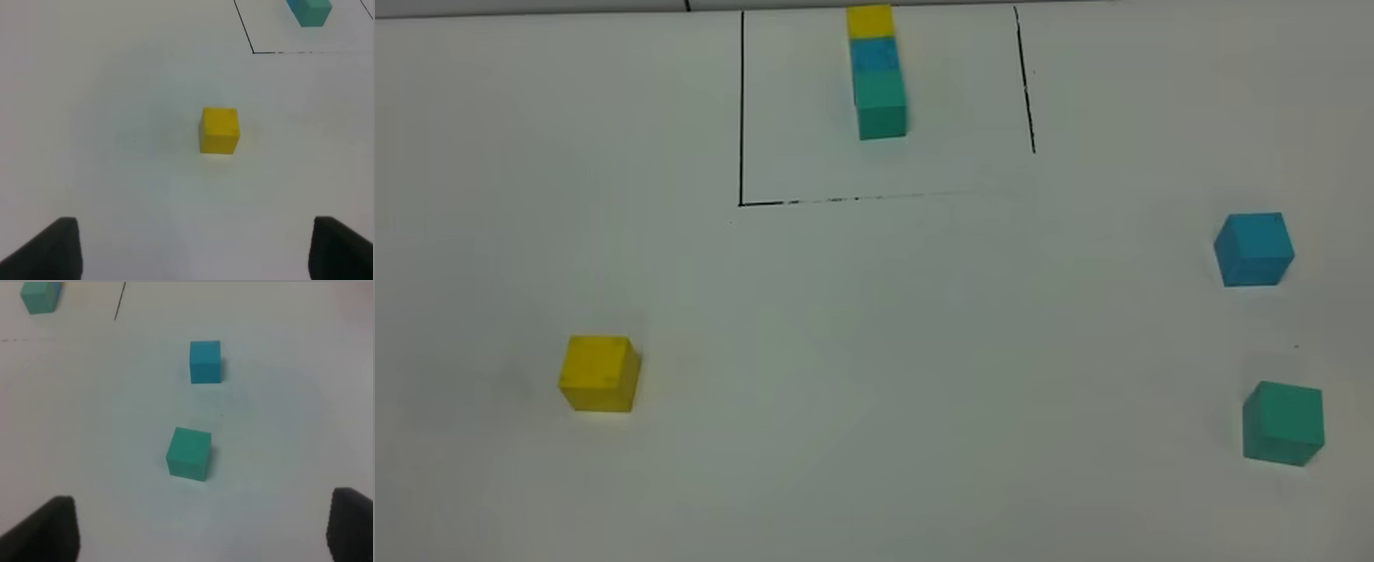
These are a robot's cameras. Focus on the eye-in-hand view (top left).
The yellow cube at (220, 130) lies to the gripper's right.
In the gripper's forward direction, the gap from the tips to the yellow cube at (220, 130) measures 259 millimeters.
